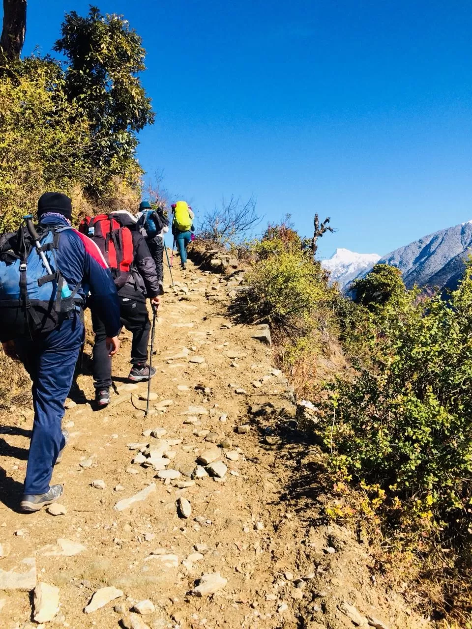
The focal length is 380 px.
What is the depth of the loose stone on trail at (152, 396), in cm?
435.2
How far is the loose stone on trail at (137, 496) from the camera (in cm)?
279.1
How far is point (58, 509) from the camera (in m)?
2.607
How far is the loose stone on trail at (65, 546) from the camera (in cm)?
227.9
